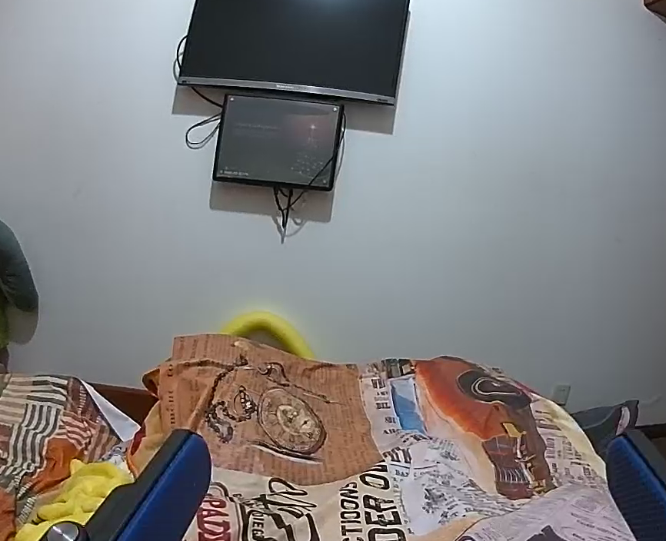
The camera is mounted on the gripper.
The distance of the spot at (418, 272) from the smaller screen at pixel (279, 142) is about 0.66 m.
In this image, the depth of the smaller screen at pixel (279, 142) is roughly 1.49 m.
Checking the spot at (341, 125) against the spot at (265, 411), the one with less depth is the spot at (265, 411).
Seen from the camera, the spot at (428, 275) lies at a depth of 1.66 m.
Measured from the camera, the spot at (372, 540) is 0.46 m away.
The distance from the camera to the spot at (41, 243) is 1.54 m.
As far as I can tell, the spot at (418, 272) is 1.66 m from the camera.
